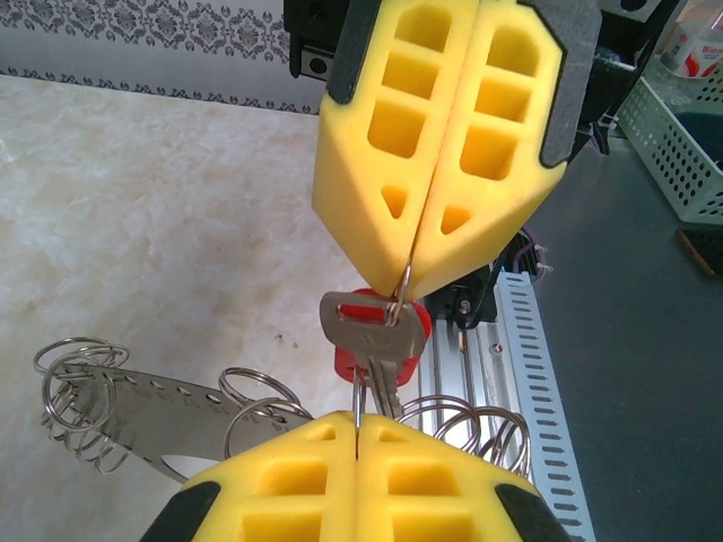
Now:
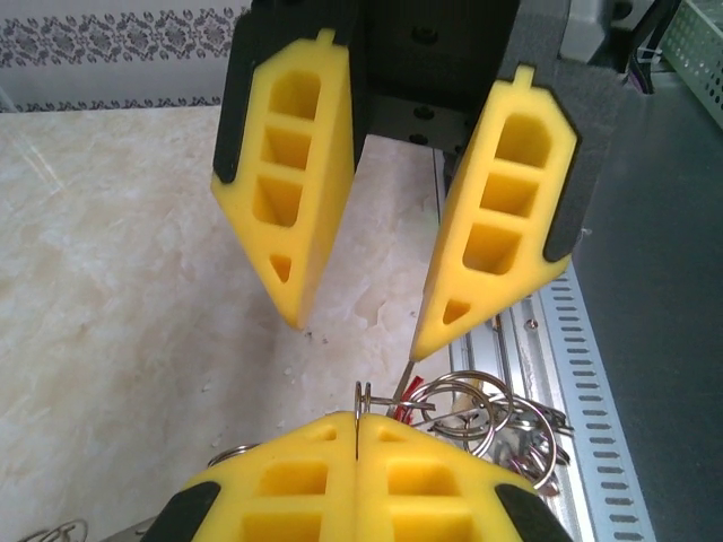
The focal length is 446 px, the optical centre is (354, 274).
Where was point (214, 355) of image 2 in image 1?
[176, 348]
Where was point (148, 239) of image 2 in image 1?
[114, 222]
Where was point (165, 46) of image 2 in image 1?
[153, 33]
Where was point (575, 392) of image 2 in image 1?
[533, 416]
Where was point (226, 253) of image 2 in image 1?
[198, 246]
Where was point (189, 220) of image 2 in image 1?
[160, 208]
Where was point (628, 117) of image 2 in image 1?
[587, 172]
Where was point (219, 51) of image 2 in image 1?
[209, 47]
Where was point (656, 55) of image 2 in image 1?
[613, 122]
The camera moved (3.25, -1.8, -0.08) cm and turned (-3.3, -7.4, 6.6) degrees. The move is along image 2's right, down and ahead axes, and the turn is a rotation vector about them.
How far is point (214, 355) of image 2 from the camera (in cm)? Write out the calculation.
Same point in image 1: (176, 348)
Lens distortion: small
Corrected for the turn = (176, 348) rotated by (3.3, 7.4, -6.6) degrees = (249, 335)
Shift in x = 249 - 214 = 35 px
Pixels from centre = 249 - 354 = -105 px
Depth = (focal length · move right - pixels from centre · move ahead) / shift = (446 · 3.25 - (-105) · (-0.08)) / 35 = (1449.5 - 8.4) / 35 = 1441.1 / 35 = 41.2 cm
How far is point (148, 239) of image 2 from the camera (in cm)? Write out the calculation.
Same point in image 1: (114, 222)
Lens distortion: small
Corrected for the turn = (114, 222) rotated by (3.3, 7.4, -6.6) degrees = (177, 223)
Shift in x = 177 - 148 = 29 px
Pixels from centre = 177 - 354 = -177 px
Depth = (focal length · move right - pixels from centre · move ahead) / shift = (446 · 3.25 - (-177) · (-0.08)) / 29 = (1449.5 - 14.16) / 29 = 1435.34 / 29 = 49.5 cm
